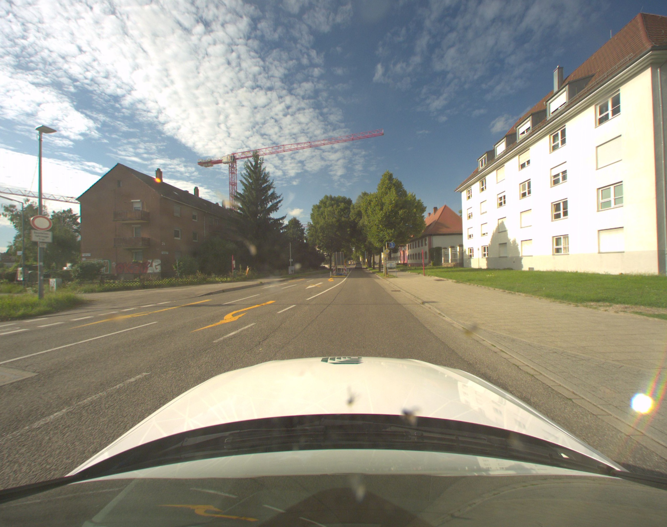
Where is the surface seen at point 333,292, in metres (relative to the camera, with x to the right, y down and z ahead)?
(-0.22, 1.62, 13.19)

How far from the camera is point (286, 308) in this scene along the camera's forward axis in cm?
880

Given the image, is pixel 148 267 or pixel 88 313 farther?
pixel 148 267

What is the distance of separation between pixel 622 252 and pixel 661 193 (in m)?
3.43

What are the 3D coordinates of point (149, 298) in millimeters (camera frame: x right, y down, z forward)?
(-9213, 1758, 12202)

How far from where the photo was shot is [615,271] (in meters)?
15.3

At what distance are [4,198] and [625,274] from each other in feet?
138

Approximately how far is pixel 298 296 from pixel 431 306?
6.10 meters

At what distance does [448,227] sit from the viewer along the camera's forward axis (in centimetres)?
5427

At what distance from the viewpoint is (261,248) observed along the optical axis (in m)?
35.8

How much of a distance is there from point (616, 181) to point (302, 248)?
163 feet

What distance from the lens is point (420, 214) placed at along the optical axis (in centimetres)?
2403

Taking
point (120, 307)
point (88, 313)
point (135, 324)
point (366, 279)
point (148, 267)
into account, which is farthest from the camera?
point (148, 267)

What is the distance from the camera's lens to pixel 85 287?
17178 mm

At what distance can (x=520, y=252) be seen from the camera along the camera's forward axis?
2413 centimetres

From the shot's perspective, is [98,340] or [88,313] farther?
[88,313]

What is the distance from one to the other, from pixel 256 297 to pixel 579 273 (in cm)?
2031

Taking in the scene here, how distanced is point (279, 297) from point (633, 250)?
65.4 ft

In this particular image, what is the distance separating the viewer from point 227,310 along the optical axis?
8.43 metres

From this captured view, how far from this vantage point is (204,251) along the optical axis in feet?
101

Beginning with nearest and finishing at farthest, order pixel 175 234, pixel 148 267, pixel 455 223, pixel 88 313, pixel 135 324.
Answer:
pixel 135 324 < pixel 88 313 < pixel 148 267 < pixel 175 234 < pixel 455 223

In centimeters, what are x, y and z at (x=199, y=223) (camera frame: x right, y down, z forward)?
(-1917, -531, 3451)

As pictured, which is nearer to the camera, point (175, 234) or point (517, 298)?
point (517, 298)
